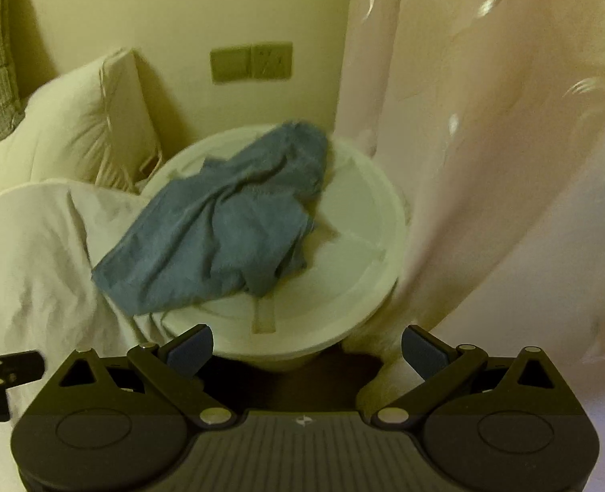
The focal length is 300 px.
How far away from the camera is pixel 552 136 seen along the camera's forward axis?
0.590 feet

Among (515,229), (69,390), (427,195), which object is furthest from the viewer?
(427,195)

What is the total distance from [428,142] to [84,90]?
22.92 inches

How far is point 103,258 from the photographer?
0.355m

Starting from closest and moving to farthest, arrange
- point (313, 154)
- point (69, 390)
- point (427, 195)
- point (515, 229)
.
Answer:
point (69, 390) → point (515, 229) → point (427, 195) → point (313, 154)

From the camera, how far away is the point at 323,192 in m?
0.522

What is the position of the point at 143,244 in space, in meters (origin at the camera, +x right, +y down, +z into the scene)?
(-0.222, -0.004, 0.376)

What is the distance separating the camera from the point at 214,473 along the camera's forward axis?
0.037m

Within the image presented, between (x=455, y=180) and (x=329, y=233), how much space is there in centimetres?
22.5

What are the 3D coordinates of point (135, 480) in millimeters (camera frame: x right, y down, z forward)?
(-28, 37, 32)

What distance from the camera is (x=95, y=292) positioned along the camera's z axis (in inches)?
14.71

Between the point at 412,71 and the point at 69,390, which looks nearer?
the point at 69,390

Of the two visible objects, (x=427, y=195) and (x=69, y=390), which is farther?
(x=427, y=195)

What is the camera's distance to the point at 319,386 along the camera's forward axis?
79.2 cm

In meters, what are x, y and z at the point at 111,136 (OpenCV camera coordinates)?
(-0.371, -0.217, 0.471)

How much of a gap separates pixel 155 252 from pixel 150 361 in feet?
1.086

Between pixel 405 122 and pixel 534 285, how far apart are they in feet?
1.022

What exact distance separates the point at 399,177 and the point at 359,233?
138 millimetres

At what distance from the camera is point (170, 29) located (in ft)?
1.453

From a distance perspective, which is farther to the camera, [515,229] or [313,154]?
[313,154]

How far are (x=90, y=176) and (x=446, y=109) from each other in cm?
59.4

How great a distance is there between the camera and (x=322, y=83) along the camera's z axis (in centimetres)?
61.5

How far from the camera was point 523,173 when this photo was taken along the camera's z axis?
219 millimetres
